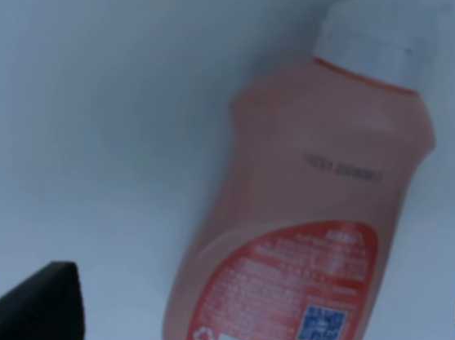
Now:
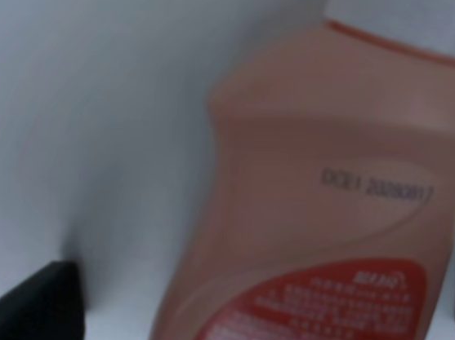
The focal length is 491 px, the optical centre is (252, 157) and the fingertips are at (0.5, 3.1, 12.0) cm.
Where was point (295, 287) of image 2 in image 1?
[284, 239]
